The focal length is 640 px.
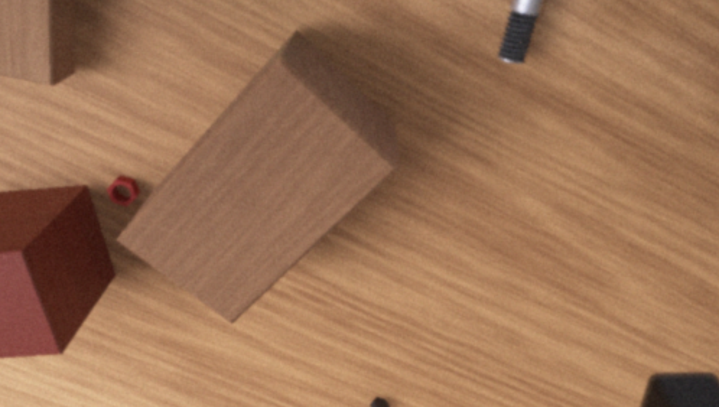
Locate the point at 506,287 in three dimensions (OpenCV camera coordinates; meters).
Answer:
(0.060, 0.035, 0.260)

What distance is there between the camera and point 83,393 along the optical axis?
0.941ft

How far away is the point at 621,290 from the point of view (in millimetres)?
260

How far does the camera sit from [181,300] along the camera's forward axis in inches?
10.43

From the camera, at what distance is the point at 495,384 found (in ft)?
0.923

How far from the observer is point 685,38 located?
0.218m

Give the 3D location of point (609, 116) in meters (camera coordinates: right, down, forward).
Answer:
(0.090, -0.031, 0.229)

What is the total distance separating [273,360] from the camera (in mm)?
277

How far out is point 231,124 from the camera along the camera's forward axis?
186mm

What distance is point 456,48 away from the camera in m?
0.220
